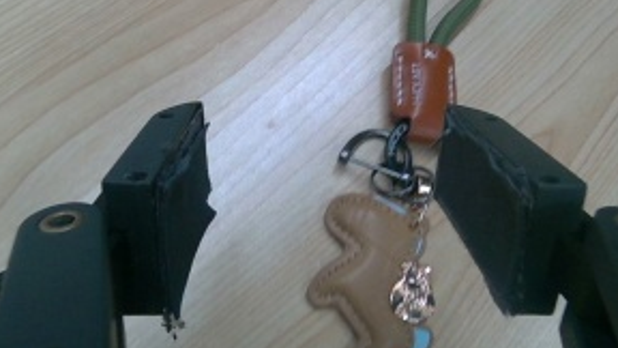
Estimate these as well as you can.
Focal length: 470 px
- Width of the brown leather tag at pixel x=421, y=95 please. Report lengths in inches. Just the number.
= 1.0
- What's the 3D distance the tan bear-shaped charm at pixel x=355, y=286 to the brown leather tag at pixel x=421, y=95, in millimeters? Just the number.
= 73
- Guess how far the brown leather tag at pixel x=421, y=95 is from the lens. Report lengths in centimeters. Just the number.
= 17.2
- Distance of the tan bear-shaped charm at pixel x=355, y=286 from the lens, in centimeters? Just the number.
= 14.9
